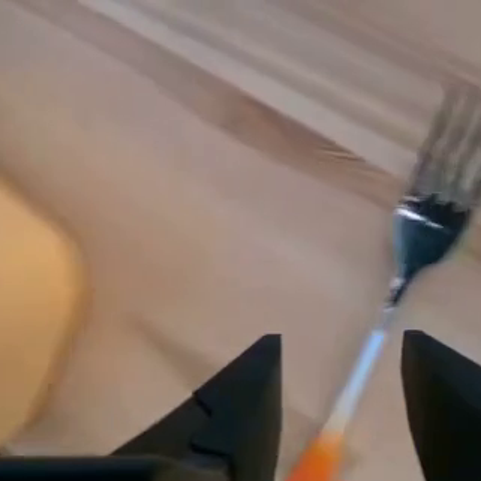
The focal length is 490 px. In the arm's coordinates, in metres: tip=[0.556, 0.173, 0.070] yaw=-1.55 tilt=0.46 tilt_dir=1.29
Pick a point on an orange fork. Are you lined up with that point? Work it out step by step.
Orange fork: at (429, 231)
Going straight down, the gripper lands at: (408, 286)
Error right in the picture ≈ 0.005 m
Error up in the picture ≈ 0.020 m
Picture right, in the arm's axes = (cos(yaw), sin(yaw)) = (cos(-1.55), sin(-1.55)) = (0.021, -1.000)
Picture up, in the arm's axes = (-sin(yaw), cos(yaw)) = (1.000, 0.021)
Move = error right × picture right + error up × picture up = 0.005 × (0.021, -1.000) + 0.020 × (1.000, 0.021) = (0.020, -0.005) m
Goal = tip + move = (0.556, 0.173) + (0.020, -0.005) = (0.576, 0.168) m
Distance to move = √(0.020² + (-0.005)²) = 0.021 m
Lined up (within 0.02 m)? 0.021 ≥ 0.02, so no
